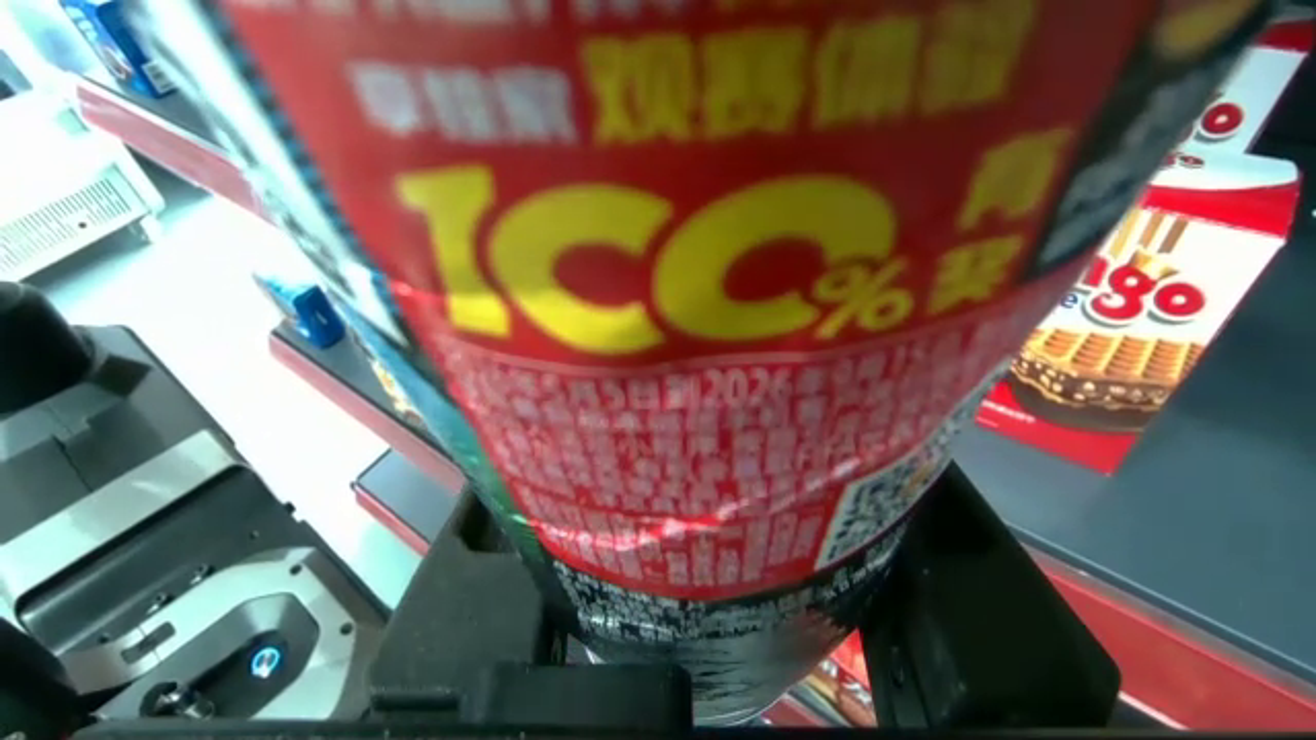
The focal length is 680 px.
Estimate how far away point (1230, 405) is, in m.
0.309
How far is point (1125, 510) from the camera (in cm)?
28.2
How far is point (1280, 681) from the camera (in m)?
0.237
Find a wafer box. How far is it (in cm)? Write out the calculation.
Pixel: (1107, 358)
Edge pixels: (1039, 446), (1265, 158)
Span in the image = √((1265 - 1039)² + (446 - 158)²) = 366 px
Physical span ≈ 13.7 cm
Depth = focal length · physical span / span in the image = 680 · 13.7 / 366 = 25.5 cm
